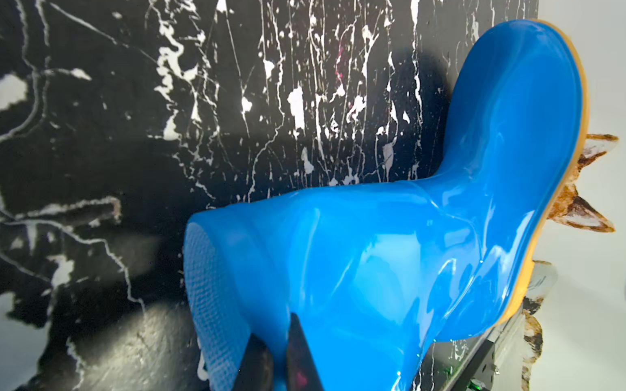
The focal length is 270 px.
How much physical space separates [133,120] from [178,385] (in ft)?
0.341

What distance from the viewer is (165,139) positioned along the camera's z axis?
0.096 m

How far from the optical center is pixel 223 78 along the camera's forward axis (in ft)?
0.355

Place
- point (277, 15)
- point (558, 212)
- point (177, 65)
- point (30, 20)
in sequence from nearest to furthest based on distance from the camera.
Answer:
point (30, 20)
point (177, 65)
point (277, 15)
point (558, 212)

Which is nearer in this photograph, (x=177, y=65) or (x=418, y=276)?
(x=177, y=65)

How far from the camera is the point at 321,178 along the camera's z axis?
0.519ft

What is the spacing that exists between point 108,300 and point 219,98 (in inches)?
3.25

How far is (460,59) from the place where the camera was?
0.269m

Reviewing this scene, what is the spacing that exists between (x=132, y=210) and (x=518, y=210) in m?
0.237

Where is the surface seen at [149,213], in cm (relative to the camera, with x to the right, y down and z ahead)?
(-6.2, 0.7, 9.6)

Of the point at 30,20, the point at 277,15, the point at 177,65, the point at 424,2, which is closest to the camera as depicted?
the point at 30,20

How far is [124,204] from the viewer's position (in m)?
0.089

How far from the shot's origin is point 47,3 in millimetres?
67

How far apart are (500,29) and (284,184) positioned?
0.197m

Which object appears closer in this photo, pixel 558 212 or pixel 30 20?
pixel 30 20

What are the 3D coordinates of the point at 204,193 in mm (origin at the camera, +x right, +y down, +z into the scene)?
(-46, -1, 110)

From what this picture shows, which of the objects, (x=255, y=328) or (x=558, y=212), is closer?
(x=255, y=328)

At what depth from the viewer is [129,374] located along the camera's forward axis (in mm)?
99

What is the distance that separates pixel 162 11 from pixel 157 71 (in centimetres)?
2.0

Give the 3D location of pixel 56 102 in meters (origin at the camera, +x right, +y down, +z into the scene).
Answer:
(-0.079, -0.027, 0.072)

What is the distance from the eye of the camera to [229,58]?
0.109 m

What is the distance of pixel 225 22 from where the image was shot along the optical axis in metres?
0.105

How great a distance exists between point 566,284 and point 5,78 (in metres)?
0.727
